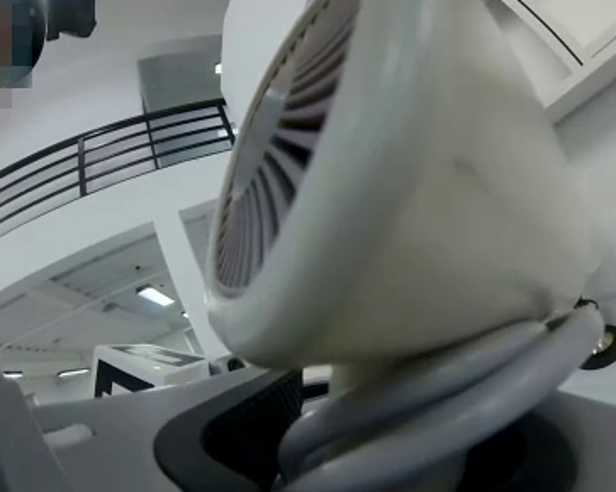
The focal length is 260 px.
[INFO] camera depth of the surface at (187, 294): 191.2 cm.
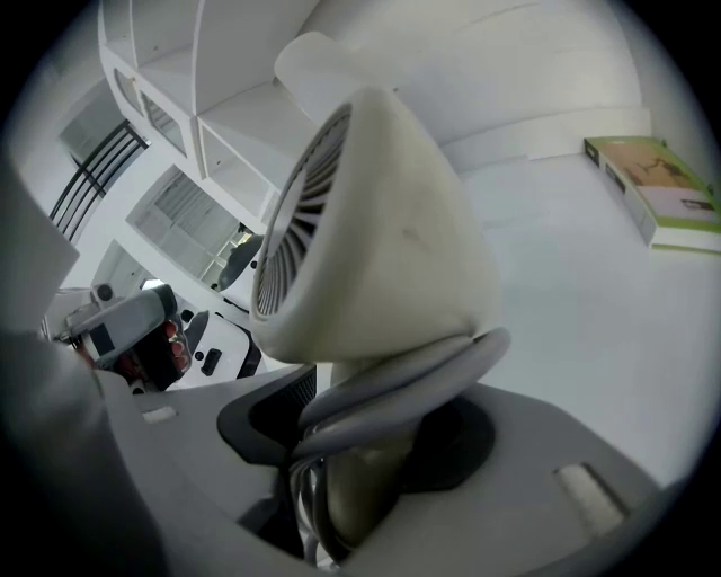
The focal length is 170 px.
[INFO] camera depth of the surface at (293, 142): 32.5 cm.
